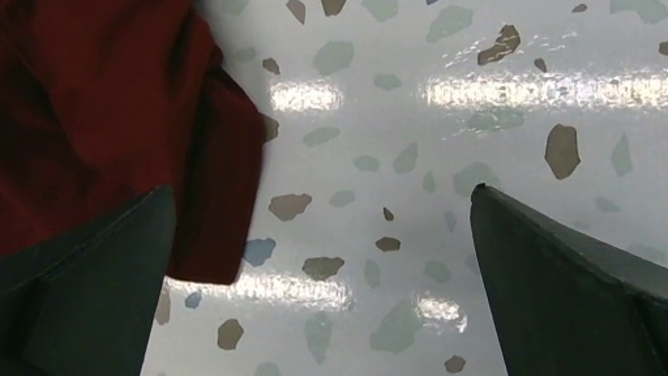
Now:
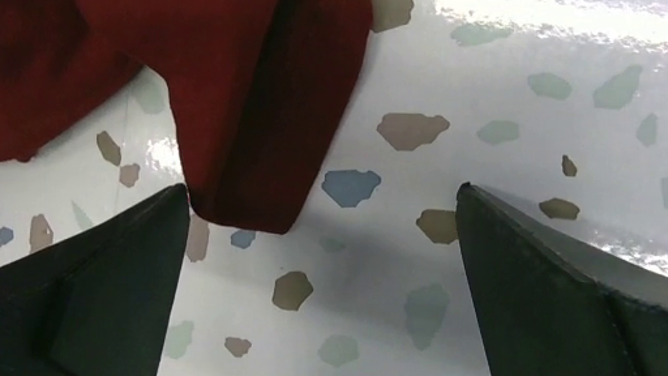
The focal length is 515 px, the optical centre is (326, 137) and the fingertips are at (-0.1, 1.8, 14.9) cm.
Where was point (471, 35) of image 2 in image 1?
[315, 139]
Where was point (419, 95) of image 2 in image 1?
[290, 182]
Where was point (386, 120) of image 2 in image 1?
[273, 202]
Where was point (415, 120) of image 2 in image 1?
[290, 199]
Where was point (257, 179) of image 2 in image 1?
[196, 255]
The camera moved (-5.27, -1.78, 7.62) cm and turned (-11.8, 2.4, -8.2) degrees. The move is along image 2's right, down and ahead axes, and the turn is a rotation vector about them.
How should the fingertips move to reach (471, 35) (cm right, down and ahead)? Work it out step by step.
In image 1: (315, 139)
Lens distortion: small
Without the rotation = (315, 139) rotated by (11.8, -2.4, 8.2) degrees = (300, 29)
Shift in x = 300 − 471 = -171 px
Pixels from centre = 300 − 326 = -26 px
Depth = (focal length × move right − pixels from centre × move ahead) / shift = (515 × (-5.27) − (-26) × 7.62) / (-171) = (-2714.05 − (-198.12)) / (-171) = -2515.93 / (-171) = 14.7 cm
Right of the camera = (x − centre x) × depth / focal length = (471 − 326) × 14.7 / 515 = 4.1 cm
Down from the camera = (y − centre y) × depth / focal length = (35 − 137) × 14.7 / 515 = -2.9 cm
From the fingertips = (right, down, depth) − fingertips = (4.1, -2.9, 14.7) − (-0.1, 1.8, 14.9) = (4.2, -4.7, -0.2) cm
Would the fingertips close on that exact spot? no
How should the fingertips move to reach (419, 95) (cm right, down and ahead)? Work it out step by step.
In image 1: (290, 182)
Lens distortion: small
Without the rotation = (290, 182) rotated by (11.8, -2.4, 8.2) degrees = (270, 69)
Shift in x = 270 − 419 = -149 px
Pixels from centre = 270 − 326 = -56 px
Depth = (focal length × move right − pixels from centre × move ahead) / shift = (515 × (-5.27) − (-56) × 7.62) / (-149) = (-2714.05 − (-426.72)) / (-149) = -2287.33 / (-149) = 15.4 cm
Right of the camera = (x − centre x) × depth / focal length = (419 − 326) × 15.4 / 515 = 2.8 cm
Down from the camera = (y − centre y) × depth / focal length = (95 − 137) × 15.4 / 515 = -1.3 cm
From the fingertips = (right, down, depth) − fingertips = (2.8, -1.3, 15.4) − (-0.1, 1.8, 14.9) = (2.9, -3.1, 0.5) cm
Would the fingertips close on that exact spot? no
